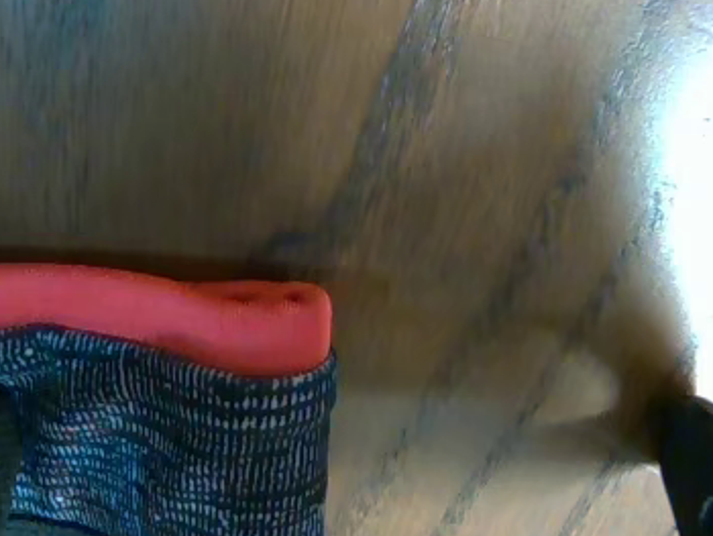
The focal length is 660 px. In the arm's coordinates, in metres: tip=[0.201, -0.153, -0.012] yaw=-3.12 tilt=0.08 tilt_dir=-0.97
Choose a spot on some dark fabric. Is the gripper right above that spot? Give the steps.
Dark fabric: at (174, 461)
Spot straight below the gripper: (340, 447)
Error right in the picture ~ -0.022 m
Error up in the picture ~ 0.003 m
Picture right, in the arm's axes = (cos(yaw), sin(yaw)) = (cos(-3.12), sin(-3.12)) = (-1.000, -0.022)
Picture up, in the arm's axes = (-sin(yaw), cos(yaw)) = (0.022, -1.000)
Move = error right * picture right + error up * picture up = -0.022 * (-1.000, -0.022) + 0.003 * (0.022, -1.000) = (0.022, -0.003) m
Target = tip + move = (0.201, -0.153) + (0.022, -0.003) = (0.223, -0.156) m
Length of the move = sqrt(0.022**2 + (-0.003)**2) = 0.022 m
Lined up (within 0.02 m)? 0.022 >= 0.02, so no
